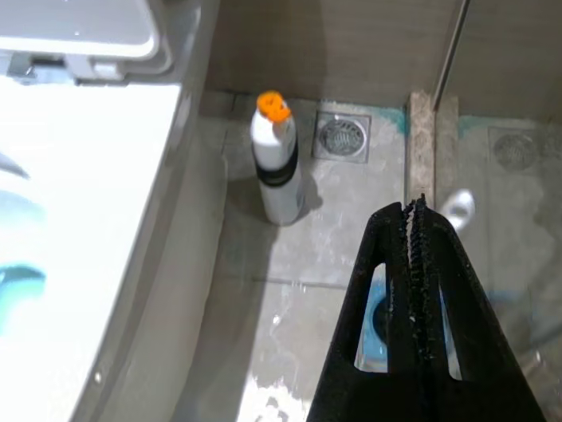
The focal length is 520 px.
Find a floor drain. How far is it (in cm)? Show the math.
Pixel: (341, 128)
Endpoints: (316, 134), (367, 140)
Apparent size = √((367 - 316)² + (140 - 134)²) = 51 px
True size ≈ 9.4 cm
Depth = focal length × true size / apparent size = 520 × 9.4 / 51 = 95.8 cm
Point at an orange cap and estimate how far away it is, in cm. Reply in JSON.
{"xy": [274, 108], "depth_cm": 63.2}
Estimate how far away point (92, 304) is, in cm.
38.4
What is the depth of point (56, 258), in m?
0.40
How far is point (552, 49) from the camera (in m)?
0.76
